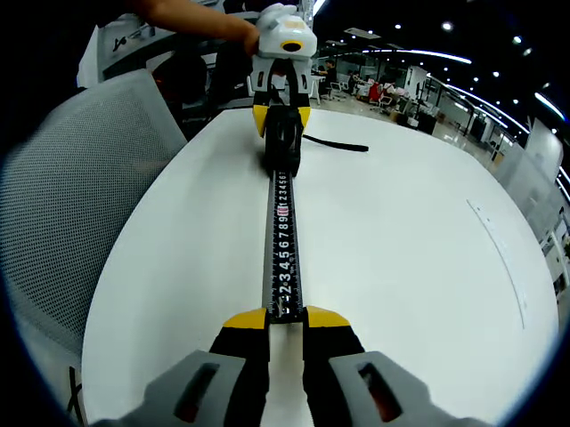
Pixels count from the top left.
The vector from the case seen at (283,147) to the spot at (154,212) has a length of 7.0 in.
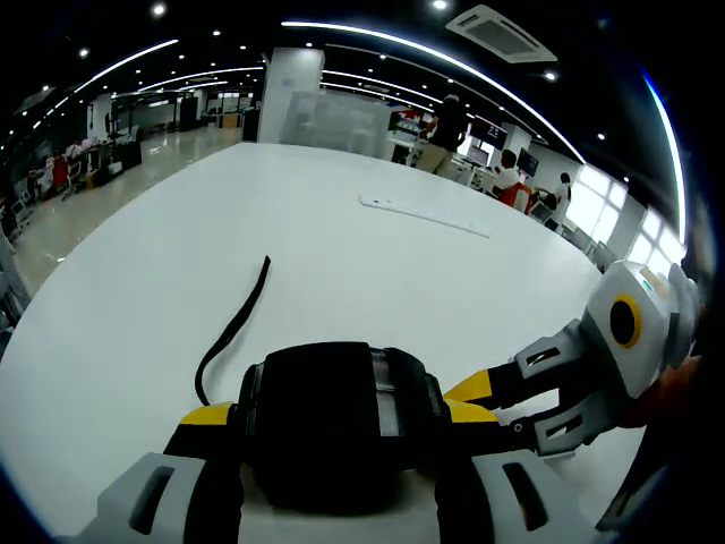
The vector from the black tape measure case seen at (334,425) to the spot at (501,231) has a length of 25.0 in.
